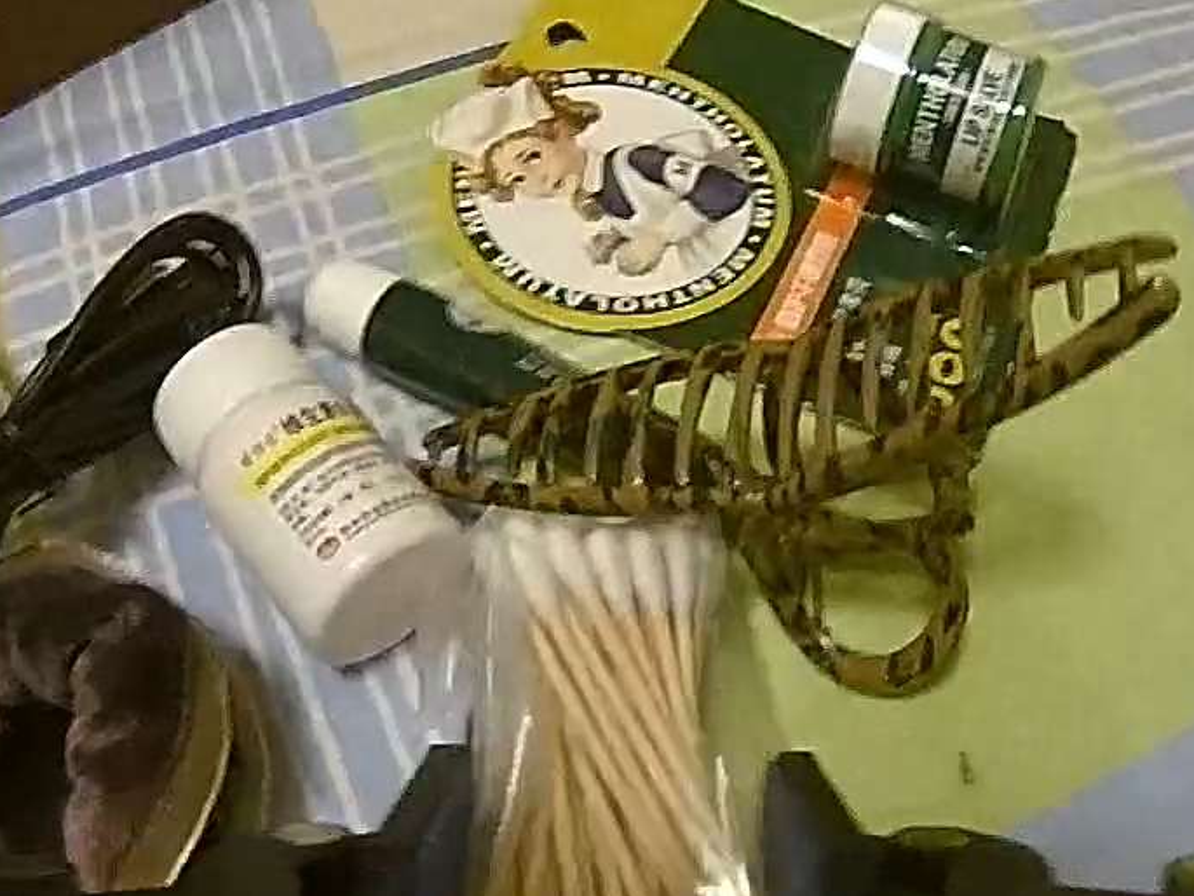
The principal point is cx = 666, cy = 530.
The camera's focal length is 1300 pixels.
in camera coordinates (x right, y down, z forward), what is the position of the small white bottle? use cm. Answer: (-4.4, 0.2, 16.9)
